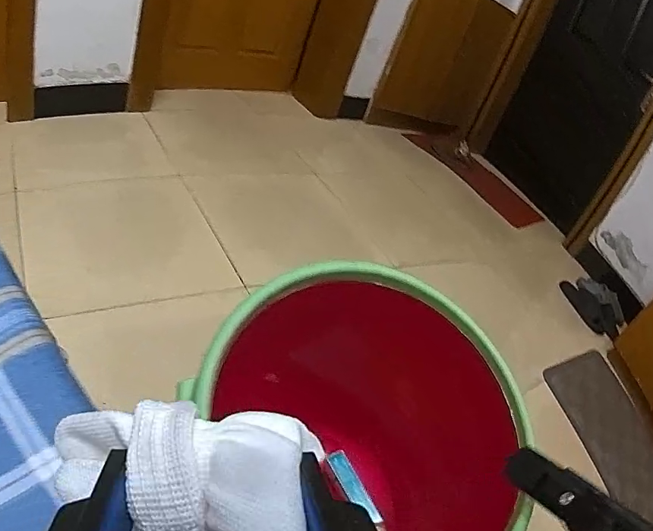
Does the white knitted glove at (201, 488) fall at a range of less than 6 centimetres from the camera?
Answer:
Nope.
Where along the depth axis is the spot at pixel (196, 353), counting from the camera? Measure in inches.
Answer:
~35.7 inches.
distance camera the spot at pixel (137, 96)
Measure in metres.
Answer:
~1.599 metres.
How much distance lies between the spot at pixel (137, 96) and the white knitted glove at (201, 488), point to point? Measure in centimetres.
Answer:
~179.1 centimetres.
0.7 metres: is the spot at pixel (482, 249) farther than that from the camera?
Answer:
Yep.
